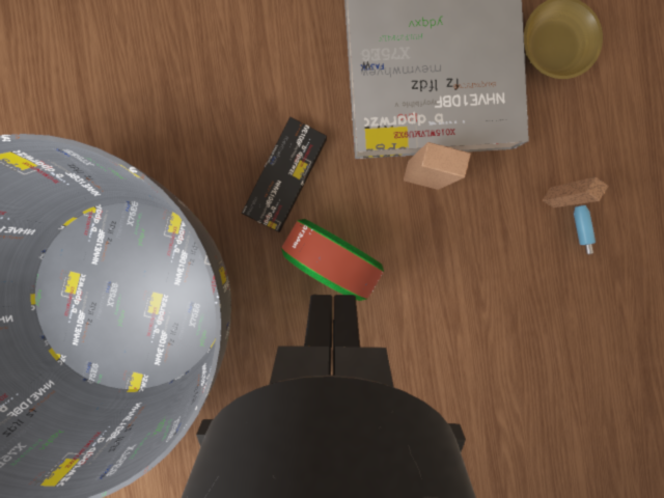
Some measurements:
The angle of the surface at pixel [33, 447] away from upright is 13 deg.
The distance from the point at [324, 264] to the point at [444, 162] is 128 mm.
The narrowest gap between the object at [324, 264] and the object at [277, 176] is 21 mm.
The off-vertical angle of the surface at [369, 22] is 90 deg.
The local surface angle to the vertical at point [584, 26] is 48 deg.
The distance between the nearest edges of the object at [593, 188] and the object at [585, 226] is 16 mm.
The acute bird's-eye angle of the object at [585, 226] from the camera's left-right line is 77 deg.
